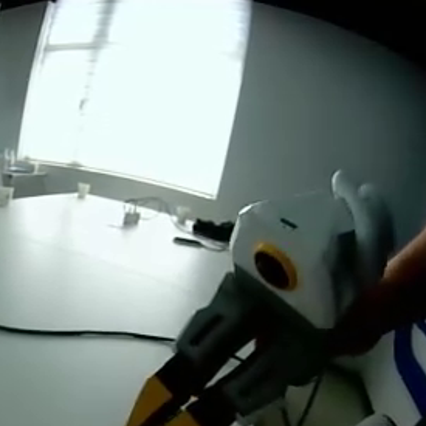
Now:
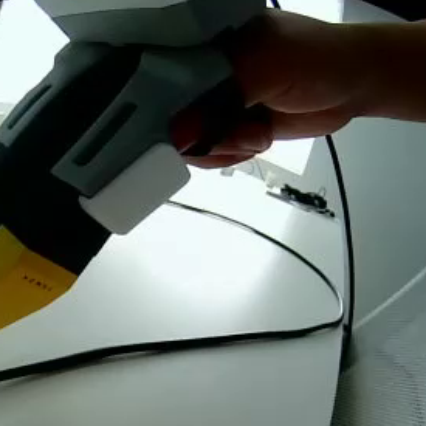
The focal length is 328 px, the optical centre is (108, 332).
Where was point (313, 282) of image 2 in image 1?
hidden
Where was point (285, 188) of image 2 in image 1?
[198, 224]
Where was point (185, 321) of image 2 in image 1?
out of view
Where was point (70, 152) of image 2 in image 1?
moved
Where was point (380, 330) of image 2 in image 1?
out of view
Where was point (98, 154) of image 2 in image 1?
moved
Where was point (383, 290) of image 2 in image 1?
hidden
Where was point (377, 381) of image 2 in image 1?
out of view
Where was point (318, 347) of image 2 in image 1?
out of view
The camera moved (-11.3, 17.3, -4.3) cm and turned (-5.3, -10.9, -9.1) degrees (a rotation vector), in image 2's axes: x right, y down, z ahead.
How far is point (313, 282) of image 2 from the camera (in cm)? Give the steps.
Match in image 1: hidden, so can't triangulate
Depth by eye: about 42.1 cm
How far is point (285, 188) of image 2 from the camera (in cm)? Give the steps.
Match in image 1: (198, 224)
Lens distortion: too large to triangulate
Depth by eye: about 140.9 cm
